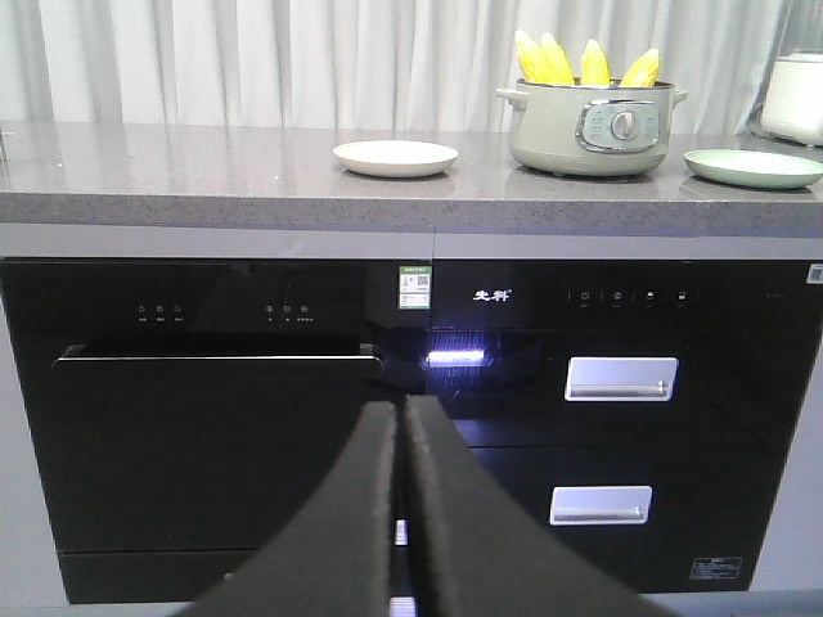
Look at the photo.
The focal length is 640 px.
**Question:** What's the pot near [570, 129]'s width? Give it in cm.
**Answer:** About 12.4 cm

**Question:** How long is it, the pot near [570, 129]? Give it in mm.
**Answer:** About 229 mm

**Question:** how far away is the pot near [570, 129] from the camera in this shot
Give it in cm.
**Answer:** About 92.2 cm

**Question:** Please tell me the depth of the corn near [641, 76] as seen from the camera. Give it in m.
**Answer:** About 1.005 m

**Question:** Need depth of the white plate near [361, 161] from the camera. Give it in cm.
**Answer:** About 94.0 cm

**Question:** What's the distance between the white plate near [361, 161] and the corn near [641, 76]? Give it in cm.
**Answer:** About 45.9 cm

